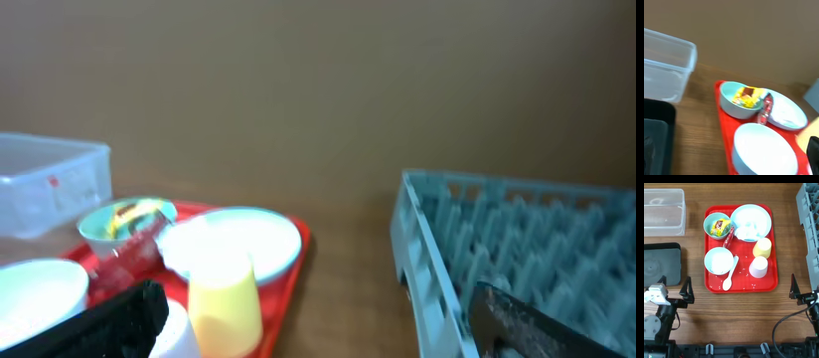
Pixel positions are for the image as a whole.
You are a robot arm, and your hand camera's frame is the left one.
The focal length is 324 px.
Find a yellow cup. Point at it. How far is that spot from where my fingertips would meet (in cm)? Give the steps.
Where the fingertips would meet: at (314, 296), depth ≈ 9.5 cm
Yellow cup: at (227, 288), depth ≈ 28.2 cm
Forward = object depth - fingertip depth = 28.2 - 9.5 = 18.7 cm
Right of the fingertips ≈ -7.6 cm
Down from the fingertips ≈ 6.2 cm
Total distance = √(forward² + right² + down²) = √(18.7² + (-7.6)² + 6.2²) = 21.1 cm
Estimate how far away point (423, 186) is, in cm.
53.6
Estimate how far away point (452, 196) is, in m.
0.53
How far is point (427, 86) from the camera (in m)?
0.55
